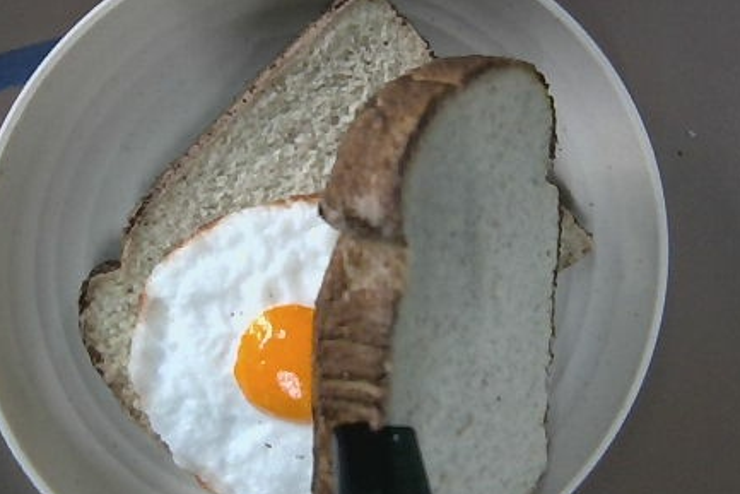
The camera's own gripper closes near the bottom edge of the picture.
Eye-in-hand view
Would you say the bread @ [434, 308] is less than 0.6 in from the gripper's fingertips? no
